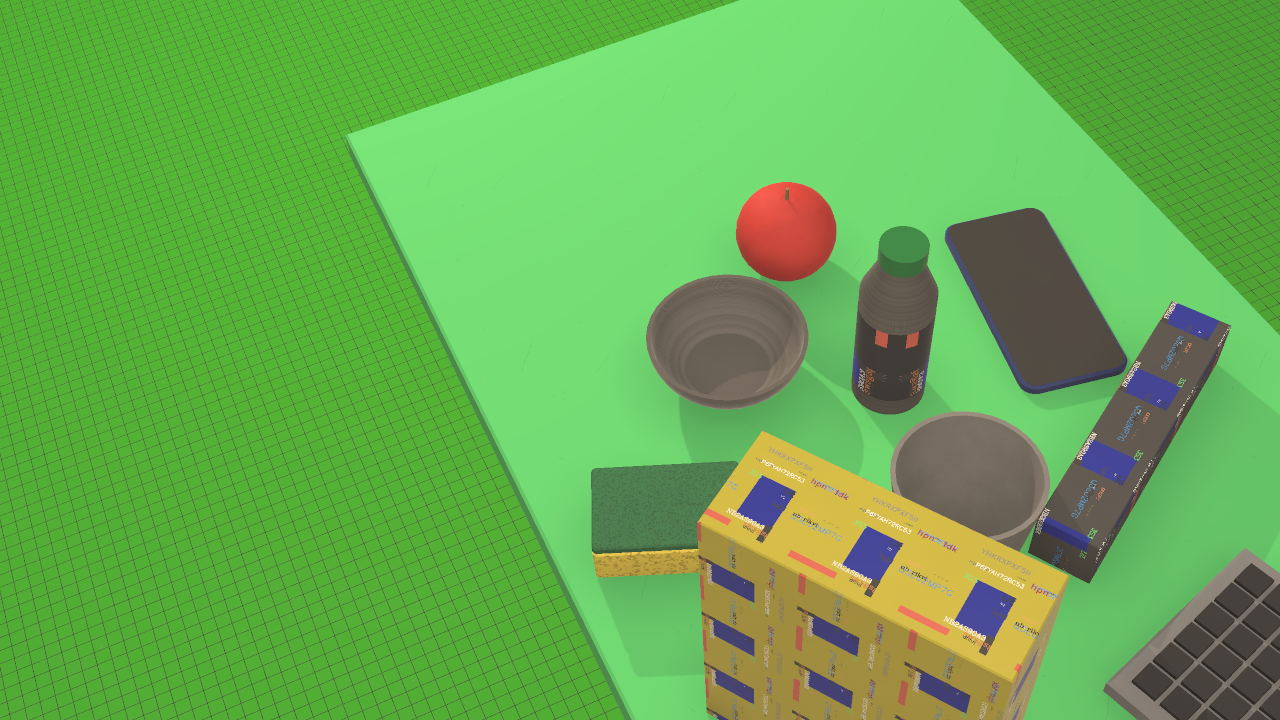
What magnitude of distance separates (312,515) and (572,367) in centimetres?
96.1

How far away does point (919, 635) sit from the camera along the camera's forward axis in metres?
0.668

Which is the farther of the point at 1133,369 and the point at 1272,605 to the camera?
the point at 1133,369

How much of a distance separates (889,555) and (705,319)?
37.1 cm

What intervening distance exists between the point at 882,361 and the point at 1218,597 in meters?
0.240

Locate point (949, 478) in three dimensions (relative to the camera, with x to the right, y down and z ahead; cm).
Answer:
(18.4, 7.1, 90.2)

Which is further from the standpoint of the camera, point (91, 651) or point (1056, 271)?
point (91, 651)

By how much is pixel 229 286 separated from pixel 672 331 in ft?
4.197

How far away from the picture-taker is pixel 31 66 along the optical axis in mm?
2479

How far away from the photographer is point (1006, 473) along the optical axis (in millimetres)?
879

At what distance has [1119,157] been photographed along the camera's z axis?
7.247ft

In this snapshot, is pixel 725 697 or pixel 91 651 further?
pixel 91 651

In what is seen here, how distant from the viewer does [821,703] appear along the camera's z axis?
774mm

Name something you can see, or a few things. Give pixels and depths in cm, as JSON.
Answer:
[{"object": "bottle", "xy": [895, 324], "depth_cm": 92.2}]

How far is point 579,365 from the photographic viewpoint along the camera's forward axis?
3.394 feet

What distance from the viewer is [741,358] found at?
102.5 centimetres

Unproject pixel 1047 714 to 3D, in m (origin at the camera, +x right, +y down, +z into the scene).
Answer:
(0.231, 0.201, 0.859)

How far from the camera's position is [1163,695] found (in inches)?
33.35
